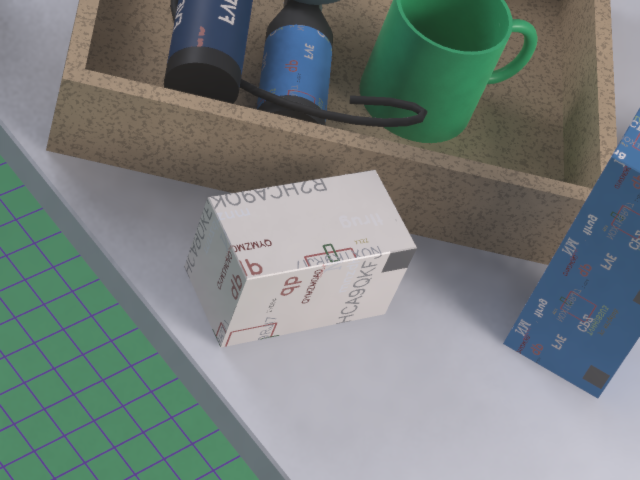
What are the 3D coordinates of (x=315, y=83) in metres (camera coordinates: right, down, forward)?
(-0.003, -0.113, 1.366)

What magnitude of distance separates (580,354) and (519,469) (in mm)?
94

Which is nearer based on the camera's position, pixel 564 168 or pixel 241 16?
pixel 241 16

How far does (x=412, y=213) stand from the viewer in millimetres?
1353

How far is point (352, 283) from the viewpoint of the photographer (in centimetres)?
126.2

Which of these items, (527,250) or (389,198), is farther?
(527,250)

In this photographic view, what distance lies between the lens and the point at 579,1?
1512 mm

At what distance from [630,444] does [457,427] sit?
0.126m

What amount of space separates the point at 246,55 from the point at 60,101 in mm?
195

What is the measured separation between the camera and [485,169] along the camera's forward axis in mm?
1323

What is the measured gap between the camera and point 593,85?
1.420 m

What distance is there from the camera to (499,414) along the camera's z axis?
1.288m

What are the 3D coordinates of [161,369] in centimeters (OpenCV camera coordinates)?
(-17.0, 13.9, 202.0)

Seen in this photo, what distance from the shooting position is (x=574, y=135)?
144.0 cm

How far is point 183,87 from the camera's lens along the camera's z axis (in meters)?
1.319

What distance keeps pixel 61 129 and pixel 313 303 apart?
217 mm

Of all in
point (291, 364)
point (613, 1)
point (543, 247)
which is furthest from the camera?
point (613, 1)

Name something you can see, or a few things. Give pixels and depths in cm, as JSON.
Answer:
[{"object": "bottle", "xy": [297, 60], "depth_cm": 137.3}, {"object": "box", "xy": [298, 256], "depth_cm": 122.6}]
